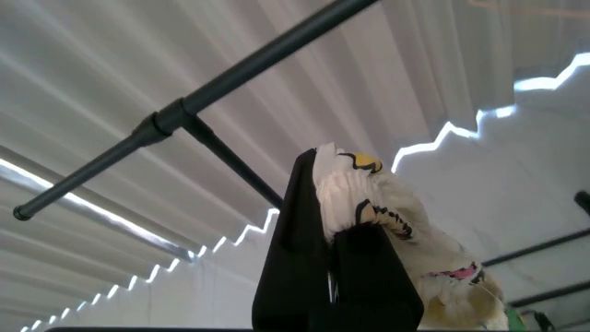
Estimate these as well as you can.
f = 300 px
camera to the point at (559, 45) distance pls
Use millimetres. A rough figure will do. roughly 1151 millimetres
camera to the point at (564, 260) distance pls
Use millimetres. A rough figure will do. roughly 967 millimetres
camera to the point at (114, 32) distance pls
Use millimetres. A rough figure will do. roughly 824 millimetres
camera to the point at (75, 315) distance pls
Use millimetres. A rough figure will do. roughly 2054 millimetres
